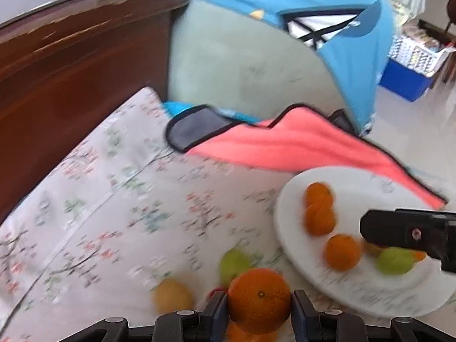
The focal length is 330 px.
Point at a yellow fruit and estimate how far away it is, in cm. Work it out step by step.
Position in the image: (173, 296)
Edge pixels: (151, 298), (193, 292)
Size in the image = √((193 - 151)² + (298 - 292)²) = 42 px
Physical size ≈ 3.1 cm
Depth = focal length · physical size / size in the image = 330 · 3.1 / 42 = 24.4 cm
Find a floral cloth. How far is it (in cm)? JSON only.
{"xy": [86, 197], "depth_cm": 29.3}
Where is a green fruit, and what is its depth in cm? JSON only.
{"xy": [393, 260], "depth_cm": 28.7}
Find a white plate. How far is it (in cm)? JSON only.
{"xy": [366, 289], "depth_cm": 27.2}
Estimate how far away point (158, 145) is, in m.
0.39
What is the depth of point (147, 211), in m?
0.30
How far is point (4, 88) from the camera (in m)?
0.18
